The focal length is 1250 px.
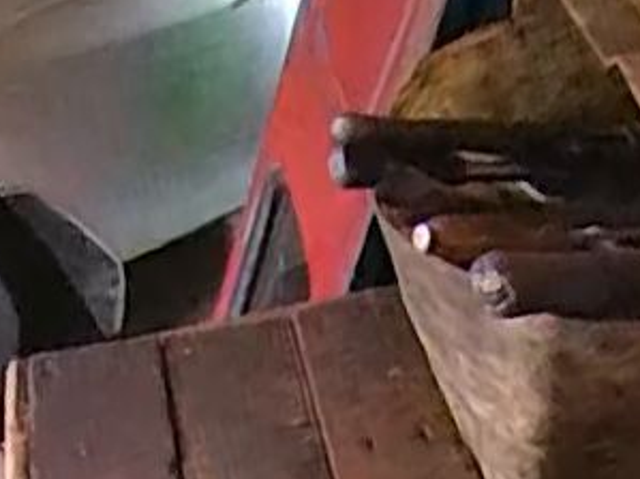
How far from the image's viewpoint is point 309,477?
835mm

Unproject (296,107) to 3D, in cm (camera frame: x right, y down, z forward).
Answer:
(-2.5, -14.4, 136.8)

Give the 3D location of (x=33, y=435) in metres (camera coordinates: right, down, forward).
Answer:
(-0.197, 0.135, 0.879)

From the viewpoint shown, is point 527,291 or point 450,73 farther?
point 450,73

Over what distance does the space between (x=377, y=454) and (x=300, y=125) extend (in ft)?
2.030

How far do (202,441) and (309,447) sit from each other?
7.3 centimetres

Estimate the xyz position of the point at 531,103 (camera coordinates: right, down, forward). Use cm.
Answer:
(14.7, -9.4, 85.3)

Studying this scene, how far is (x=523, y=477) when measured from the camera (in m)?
0.736

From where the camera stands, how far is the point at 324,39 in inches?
51.29

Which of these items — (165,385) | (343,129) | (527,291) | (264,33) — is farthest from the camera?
(264,33)

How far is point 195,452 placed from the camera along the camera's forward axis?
0.849 meters

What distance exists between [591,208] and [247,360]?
284mm

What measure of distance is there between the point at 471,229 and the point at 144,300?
3.500ft

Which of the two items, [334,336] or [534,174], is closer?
[534,174]

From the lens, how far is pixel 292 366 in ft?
2.965

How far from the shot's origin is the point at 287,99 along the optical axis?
1.348 m

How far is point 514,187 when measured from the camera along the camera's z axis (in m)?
0.801

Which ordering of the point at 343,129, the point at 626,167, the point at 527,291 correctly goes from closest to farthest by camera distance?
1. the point at 527,291
2. the point at 343,129
3. the point at 626,167

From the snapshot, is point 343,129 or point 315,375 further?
point 315,375

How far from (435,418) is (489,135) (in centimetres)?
19.5

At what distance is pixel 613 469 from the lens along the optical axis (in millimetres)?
744

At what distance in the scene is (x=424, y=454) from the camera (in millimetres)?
833

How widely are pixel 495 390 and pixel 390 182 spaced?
0.445 feet
